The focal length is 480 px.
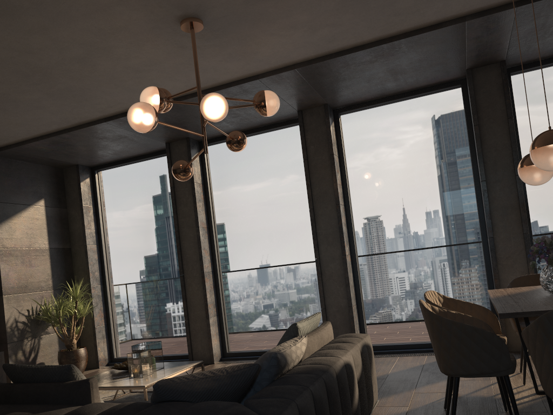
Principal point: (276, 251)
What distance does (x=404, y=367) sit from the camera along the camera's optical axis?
4.83 meters

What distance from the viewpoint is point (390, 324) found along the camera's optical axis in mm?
5678

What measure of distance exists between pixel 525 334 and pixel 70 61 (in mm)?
3907

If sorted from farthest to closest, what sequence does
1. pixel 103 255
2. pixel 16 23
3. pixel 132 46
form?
1. pixel 103 255
2. pixel 132 46
3. pixel 16 23

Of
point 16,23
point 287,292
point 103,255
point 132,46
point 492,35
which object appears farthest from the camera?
point 103,255

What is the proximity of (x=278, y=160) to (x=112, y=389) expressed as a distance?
3496mm

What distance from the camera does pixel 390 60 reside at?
461cm

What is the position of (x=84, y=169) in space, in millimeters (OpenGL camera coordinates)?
(-2872, 1215, -7133)

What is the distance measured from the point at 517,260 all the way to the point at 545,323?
3130 mm

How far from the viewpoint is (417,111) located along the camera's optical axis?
18.2 feet

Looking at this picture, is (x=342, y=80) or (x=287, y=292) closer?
(x=342, y=80)

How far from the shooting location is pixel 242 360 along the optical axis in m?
6.22

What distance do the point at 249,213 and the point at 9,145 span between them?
3.11 meters

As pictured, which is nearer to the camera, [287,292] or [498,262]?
[498,262]

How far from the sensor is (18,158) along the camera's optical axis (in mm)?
6374

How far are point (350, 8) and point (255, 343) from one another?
417 cm

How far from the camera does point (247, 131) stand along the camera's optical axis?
6.30 m

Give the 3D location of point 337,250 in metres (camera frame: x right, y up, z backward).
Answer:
(0.72, 0.01, -5.63)

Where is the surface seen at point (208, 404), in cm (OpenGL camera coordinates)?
(-29, -65, -202)

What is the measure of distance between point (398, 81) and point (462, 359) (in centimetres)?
347

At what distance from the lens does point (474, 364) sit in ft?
8.94

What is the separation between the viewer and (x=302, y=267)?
19.9 feet
